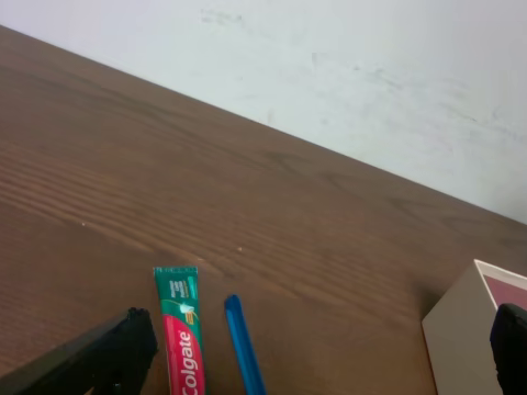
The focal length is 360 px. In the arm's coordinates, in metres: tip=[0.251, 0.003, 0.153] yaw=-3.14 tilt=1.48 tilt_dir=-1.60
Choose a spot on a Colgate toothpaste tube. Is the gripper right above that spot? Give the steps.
Colgate toothpaste tube: pixel (176, 279)
Going straight down, the gripper lands: below the picture
Error right in the picture ≈ -0.056 m
Error up in the picture ≈ 0.142 m
Picture right, in the arm's axes = (cos(yaw), sin(yaw)) = (cos(-3.14), sin(-3.14)) = (-1.000, -0.002)
Picture up, in the arm's axes = (-sin(yaw), cos(yaw)) = (0.002, -1.000)
Move = error right × picture right + error up × picture up = -0.056 × (-1.000, -0.002) + 0.142 × (0.002, -1.000) = (0.056, -0.142) m
Target = tip + move = (0.251, 0.003) + (0.056, -0.142) = (0.307, -0.139) m
Distance to move = √(0.056² + (-0.142)²) = 0.153 m
Lined up (within 0.02 m)? 0.153 ≥ 0.02, so no
